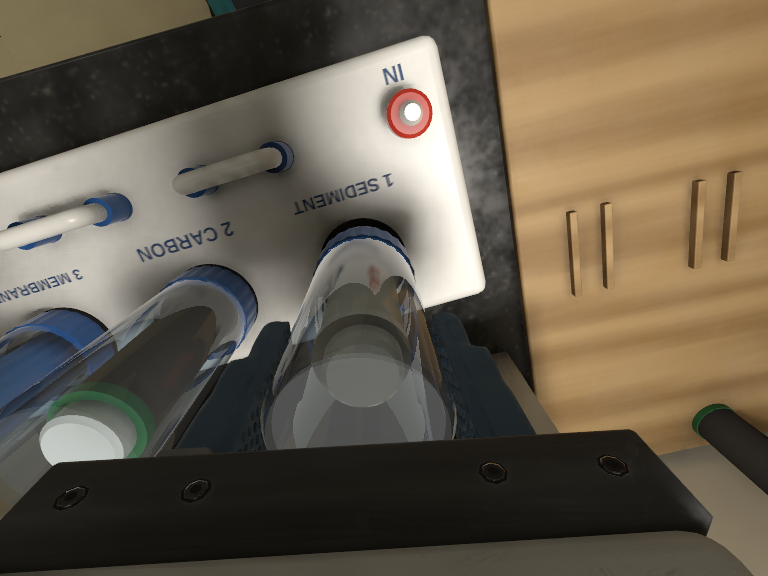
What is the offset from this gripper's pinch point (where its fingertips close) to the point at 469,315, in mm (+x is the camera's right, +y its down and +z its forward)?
(83, 3, 174)

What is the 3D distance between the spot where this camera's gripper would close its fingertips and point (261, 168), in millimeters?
110

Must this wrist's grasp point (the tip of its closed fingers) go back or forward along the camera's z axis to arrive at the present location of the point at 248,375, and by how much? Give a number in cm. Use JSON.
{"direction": "back", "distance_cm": 4.3}

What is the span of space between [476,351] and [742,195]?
12.16 inches

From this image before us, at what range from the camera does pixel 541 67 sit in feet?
0.849

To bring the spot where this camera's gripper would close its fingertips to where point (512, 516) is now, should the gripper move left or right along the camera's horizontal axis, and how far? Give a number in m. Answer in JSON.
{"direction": "right", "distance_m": 0.028}

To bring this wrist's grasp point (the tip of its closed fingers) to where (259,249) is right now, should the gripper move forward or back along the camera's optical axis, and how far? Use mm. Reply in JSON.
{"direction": "forward", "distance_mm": 99}

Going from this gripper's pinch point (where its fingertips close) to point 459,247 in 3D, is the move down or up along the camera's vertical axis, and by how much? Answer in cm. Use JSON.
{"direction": "up", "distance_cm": 4.9}

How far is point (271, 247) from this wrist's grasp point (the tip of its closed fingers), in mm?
129

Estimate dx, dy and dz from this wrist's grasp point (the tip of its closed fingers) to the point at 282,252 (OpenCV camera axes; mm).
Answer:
(-60, -45, 100)

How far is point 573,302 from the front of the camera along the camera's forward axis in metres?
0.322

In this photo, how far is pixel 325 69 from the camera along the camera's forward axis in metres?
0.227

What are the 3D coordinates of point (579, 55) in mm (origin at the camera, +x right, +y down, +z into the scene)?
(130, -155, 257)

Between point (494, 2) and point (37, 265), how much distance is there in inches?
13.58

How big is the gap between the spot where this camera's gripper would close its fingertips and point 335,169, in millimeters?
128

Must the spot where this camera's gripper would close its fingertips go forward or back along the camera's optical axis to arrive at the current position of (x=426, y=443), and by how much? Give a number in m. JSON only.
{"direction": "back", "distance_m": 0.089}

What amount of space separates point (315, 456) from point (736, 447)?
419 mm

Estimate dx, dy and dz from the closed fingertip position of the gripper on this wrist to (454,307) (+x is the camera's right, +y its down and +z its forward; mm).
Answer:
(70, -4, 171)

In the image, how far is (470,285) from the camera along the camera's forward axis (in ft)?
0.907

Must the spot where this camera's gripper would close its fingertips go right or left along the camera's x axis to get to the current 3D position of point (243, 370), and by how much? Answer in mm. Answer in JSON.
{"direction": "left", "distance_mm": 35}
